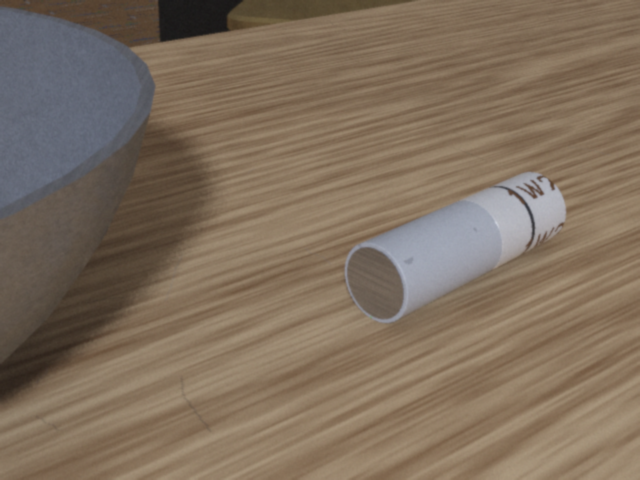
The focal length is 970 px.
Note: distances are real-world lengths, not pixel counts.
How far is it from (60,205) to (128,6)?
357.4cm

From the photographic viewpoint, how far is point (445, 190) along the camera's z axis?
0.321 m

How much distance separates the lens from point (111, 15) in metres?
3.430

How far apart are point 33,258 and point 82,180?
1.5cm

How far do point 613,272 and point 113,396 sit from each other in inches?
5.60

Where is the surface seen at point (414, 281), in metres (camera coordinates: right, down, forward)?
(0.023, 0.010, 0.234)

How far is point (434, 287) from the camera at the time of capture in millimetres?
240

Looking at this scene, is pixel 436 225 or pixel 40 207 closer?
pixel 40 207

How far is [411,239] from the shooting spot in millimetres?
240

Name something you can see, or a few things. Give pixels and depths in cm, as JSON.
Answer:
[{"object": "battery", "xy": [452, 246], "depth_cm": 24.4}]

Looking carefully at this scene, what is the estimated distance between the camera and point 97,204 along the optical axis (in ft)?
0.555

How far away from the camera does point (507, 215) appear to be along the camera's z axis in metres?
0.260

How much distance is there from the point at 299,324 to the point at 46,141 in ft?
0.261

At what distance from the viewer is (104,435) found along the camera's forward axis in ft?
0.657

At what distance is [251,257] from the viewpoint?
0.899 ft

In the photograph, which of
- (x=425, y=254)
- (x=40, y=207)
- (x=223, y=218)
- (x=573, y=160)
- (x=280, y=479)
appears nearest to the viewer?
(x=40, y=207)

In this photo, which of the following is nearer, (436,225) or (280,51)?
(436,225)

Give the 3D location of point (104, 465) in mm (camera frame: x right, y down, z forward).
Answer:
(-42, 44, 192)
